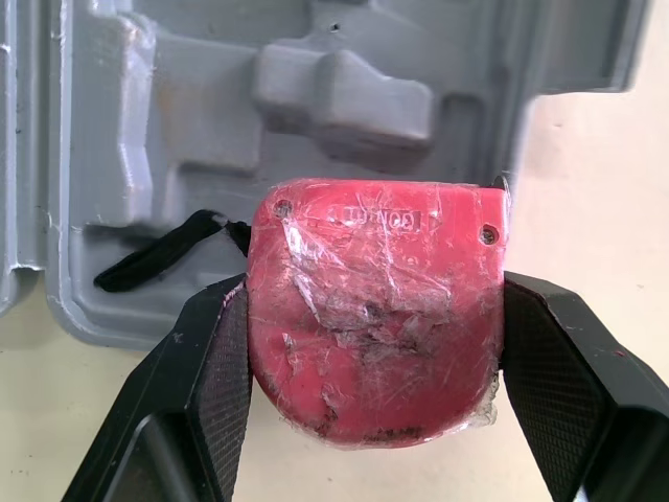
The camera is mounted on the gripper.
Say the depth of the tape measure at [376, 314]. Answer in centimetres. 8.4 cm
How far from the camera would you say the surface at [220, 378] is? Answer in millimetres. 69 mm
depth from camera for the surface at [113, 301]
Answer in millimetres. 111 mm
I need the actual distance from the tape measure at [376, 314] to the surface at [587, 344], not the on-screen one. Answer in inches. 1.5 in
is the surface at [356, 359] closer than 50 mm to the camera No
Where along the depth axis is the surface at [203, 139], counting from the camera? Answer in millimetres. 115 mm
